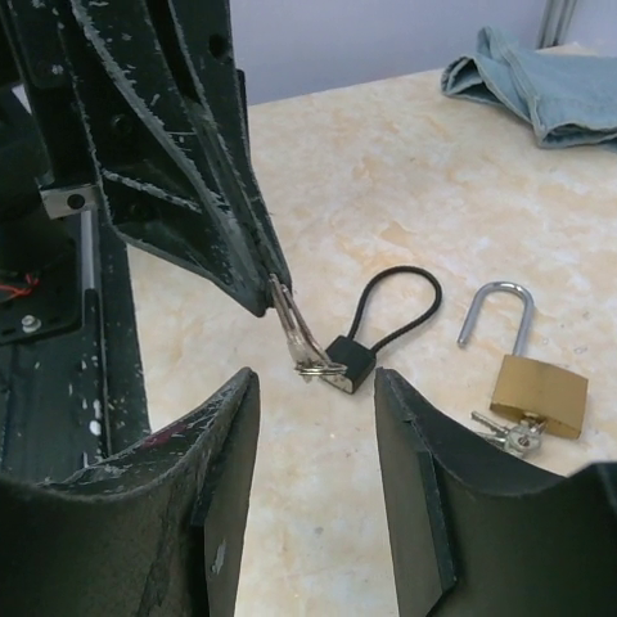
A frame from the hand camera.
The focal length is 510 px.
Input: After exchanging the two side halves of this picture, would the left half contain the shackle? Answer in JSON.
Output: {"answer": "yes"}
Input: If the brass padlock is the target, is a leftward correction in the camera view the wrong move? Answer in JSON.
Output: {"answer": "yes"}
